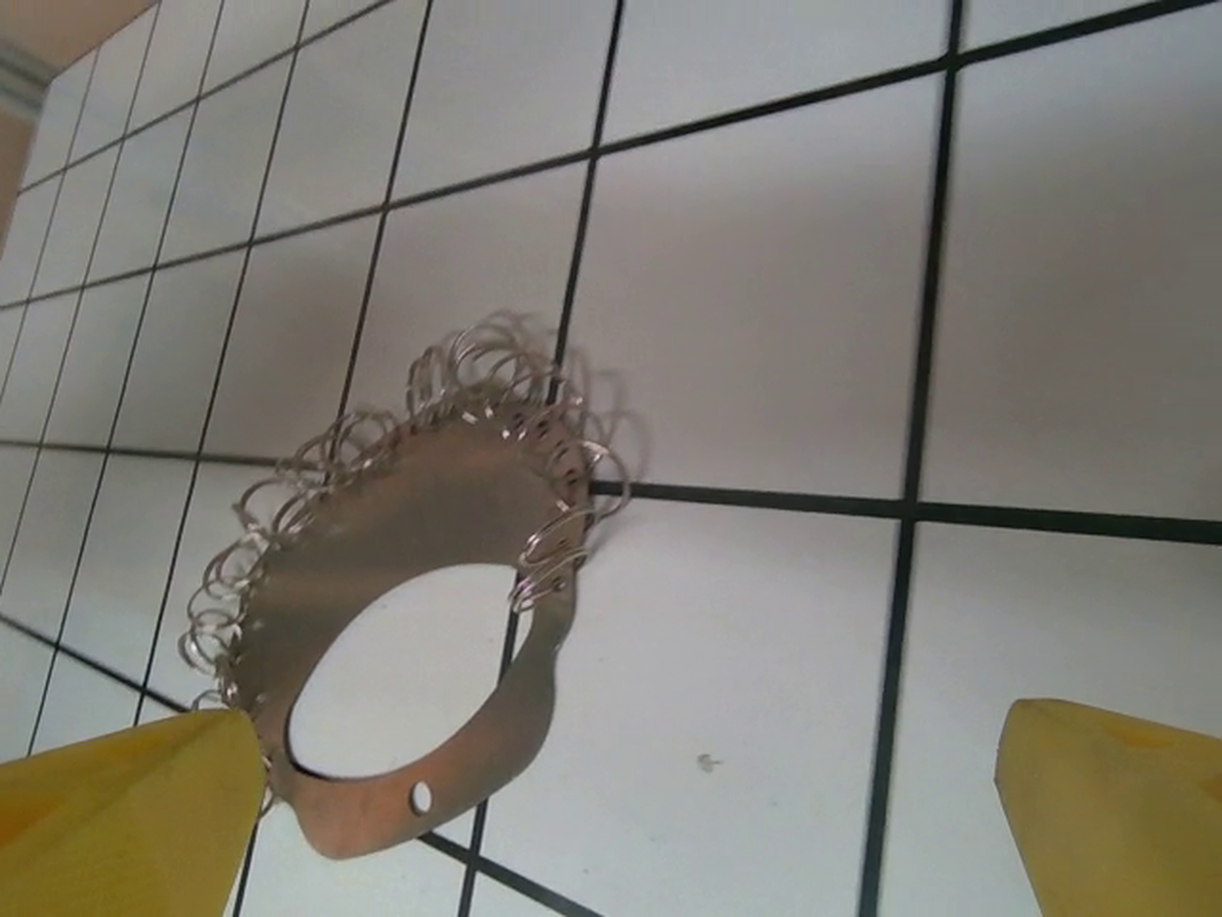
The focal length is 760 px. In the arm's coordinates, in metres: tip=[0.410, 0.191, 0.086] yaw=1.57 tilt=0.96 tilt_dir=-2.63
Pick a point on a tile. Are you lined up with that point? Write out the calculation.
Tile: pixel (1075, 386)
Going straight down, the gripper lands at: (836, 733)
Offset right in the image: about 0.053 m
Offset up in the image: about 0.059 m
Image right, in the arm's axes = (cos(yaw), sin(yaw)) = (cos(1.57), sin(1.57)) = (0.001, 1.000)
Image up, in the arm's axes = (-sin(yaw), cos(yaw)) = (-1.000, 0.001)
Move = offset right * image right + offset up * image up = 0.053 * (0.001, 1.000) + 0.059 * (-1.000, 0.001) = (-0.059, 0.053) m
New position = tip + move = (0.410, 0.191) + (-0.059, 0.053) = (0.351, 0.244) m
Length of the move = sqrt((-0.059)^2 + 0.053^2) = 0.079 m
Lined up (within 0.02 m)? 0.079 >= 0.02, so no
